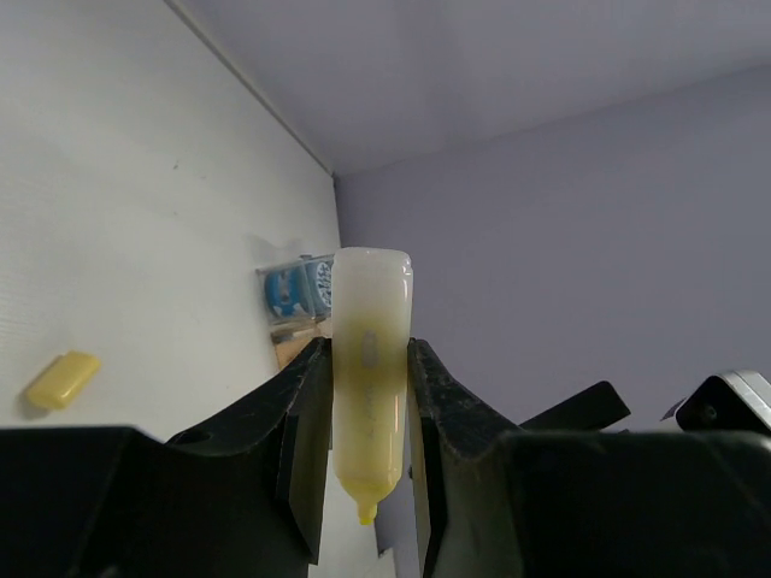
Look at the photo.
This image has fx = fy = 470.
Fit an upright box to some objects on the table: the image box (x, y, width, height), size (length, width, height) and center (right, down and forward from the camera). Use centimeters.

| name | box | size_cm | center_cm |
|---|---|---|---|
| yellow block | [27, 352, 74, 57] | [3.9, 2.0, 1.8] | [-20.7, 5.8, 29.9] |

